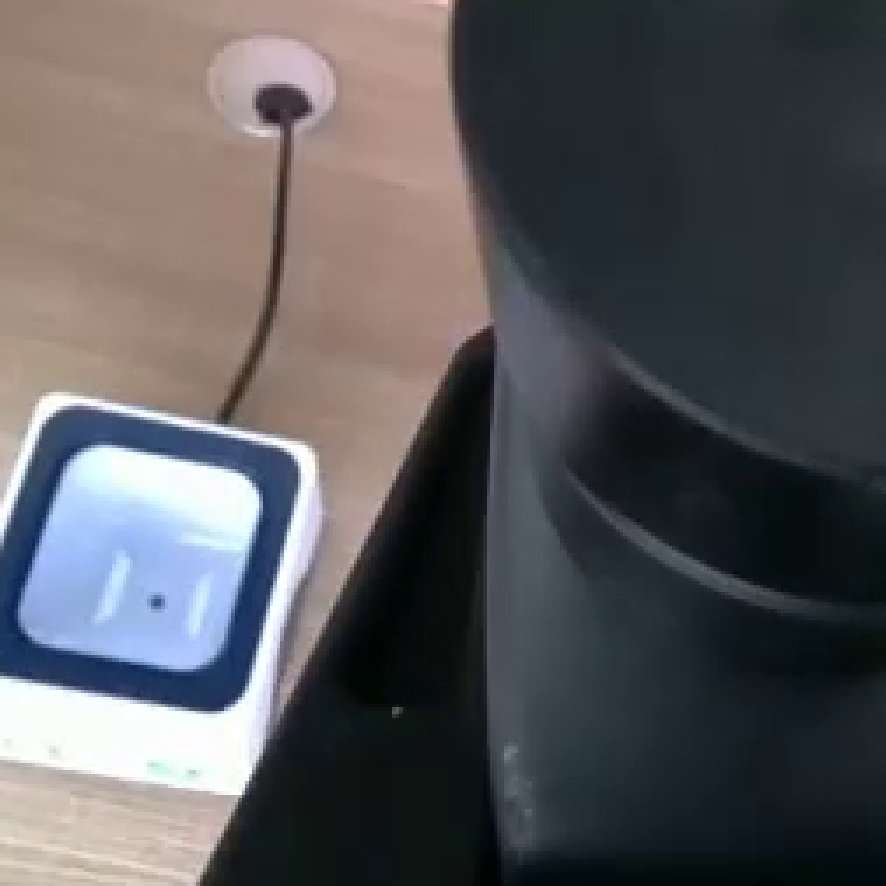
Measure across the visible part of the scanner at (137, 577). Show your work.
Real size ~ 12.1 cm
Edge pixels: (85, 772), (180, 417)
Size in the image = sqrt((180 - 85)**2 + (772 - 417)**2) = 367 px
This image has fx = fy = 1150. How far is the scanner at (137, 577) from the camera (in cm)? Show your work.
Depth = focal length * real size / size in the image = 1150 * 12.1 / 367 = 37.9 cm
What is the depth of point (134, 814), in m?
0.397
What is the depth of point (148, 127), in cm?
51.1
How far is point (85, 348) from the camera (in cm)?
46.1
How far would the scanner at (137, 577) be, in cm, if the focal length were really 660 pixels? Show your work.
Depth = focal length * real size / size in the image = 660 * 12.1 / 367 = 21.8 cm
